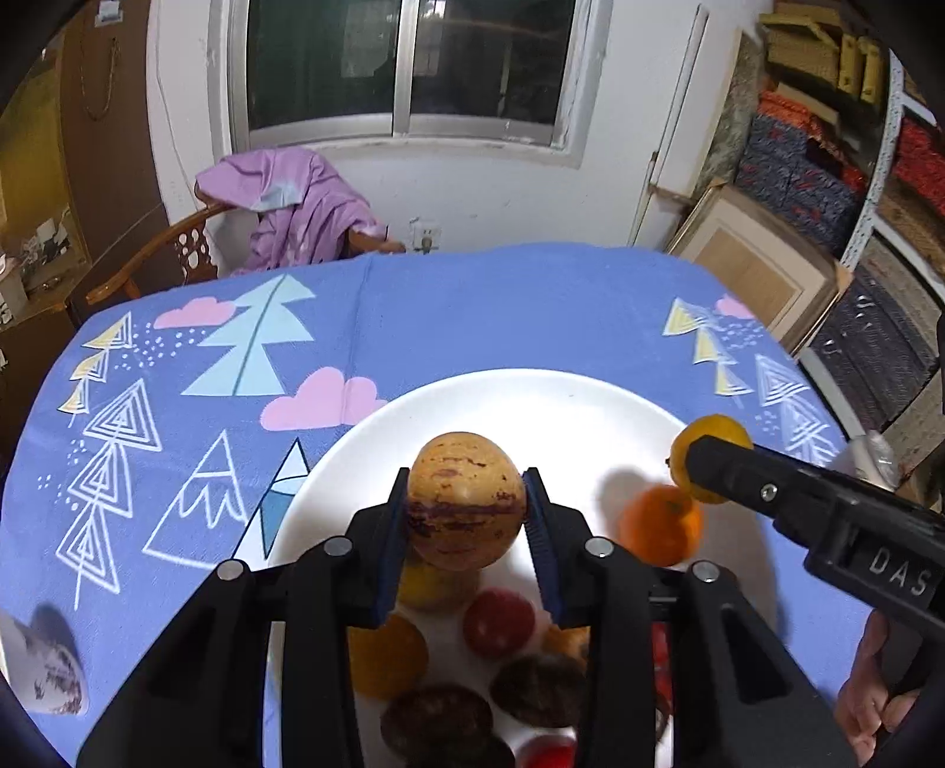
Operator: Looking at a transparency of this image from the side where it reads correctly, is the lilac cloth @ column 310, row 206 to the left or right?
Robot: Left
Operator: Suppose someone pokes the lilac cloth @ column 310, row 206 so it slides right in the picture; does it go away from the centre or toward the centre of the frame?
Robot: Toward the centre
